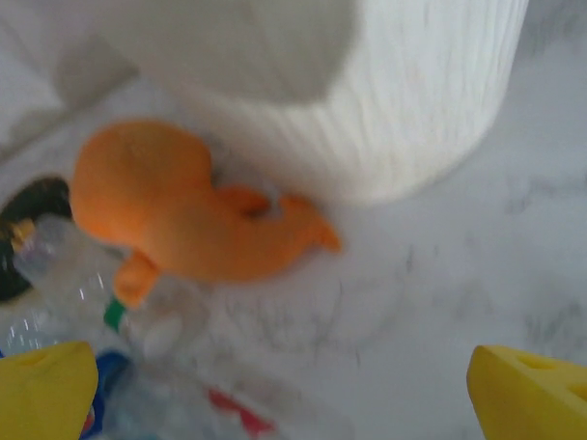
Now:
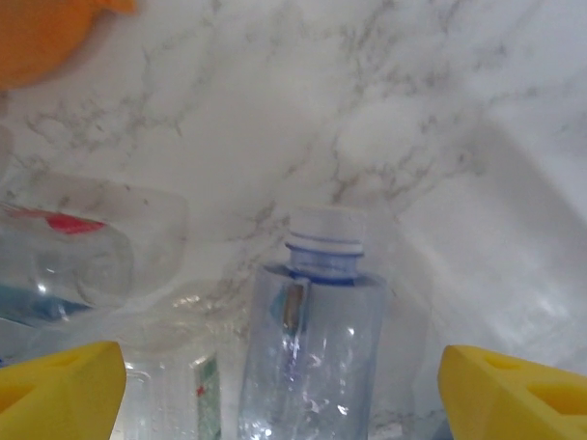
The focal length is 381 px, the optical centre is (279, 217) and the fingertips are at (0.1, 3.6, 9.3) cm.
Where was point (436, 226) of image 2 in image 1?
out of view
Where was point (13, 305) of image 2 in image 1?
out of view
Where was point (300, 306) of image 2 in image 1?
out of view
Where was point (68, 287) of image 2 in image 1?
out of view
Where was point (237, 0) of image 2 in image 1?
[429, 265]
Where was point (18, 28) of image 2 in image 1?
[255, 251]
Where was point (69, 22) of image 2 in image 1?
[290, 251]
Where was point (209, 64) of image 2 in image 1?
[395, 310]
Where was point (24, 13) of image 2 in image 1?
[262, 241]
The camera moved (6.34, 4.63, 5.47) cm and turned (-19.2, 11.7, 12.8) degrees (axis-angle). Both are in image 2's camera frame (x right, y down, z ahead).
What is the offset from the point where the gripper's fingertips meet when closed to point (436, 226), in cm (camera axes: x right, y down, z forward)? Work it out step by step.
In image 1: out of view, so can't triangulate
Estimated depth ≈ 17.5 cm
Right of the camera = (x - centre x) × depth / focal length = (436 - 279) × 17.5 / 381 = 7.2 cm
Down from the camera = (y - centre y) × depth / focal length = (226 - 217) × 17.5 / 381 = 0.4 cm
From the fingertips = (right, down, depth) - fingertips = (7.2, 0.4, 17.5) - (0.1, 3.6, 9.3) = (7.1, -3.2, 8.2) cm
Would closing now pinch that exact spot? no
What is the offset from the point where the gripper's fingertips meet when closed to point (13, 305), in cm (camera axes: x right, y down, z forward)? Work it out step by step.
In image 1: out of view, so can't triangulate
Estimated depth ≈ 18.3 cm
Right of the camera ≈ -13.0 cm
Down from the camera ≈ 4.3 cm
From the fingertips = (right, down, depth) - fingertips = (-13.0, 4.3, 18.3) - (0.1, 3.6, 9.3) = (-13.1, 0.7, 9.0) cm
Would closing now pinch that exact spot? no
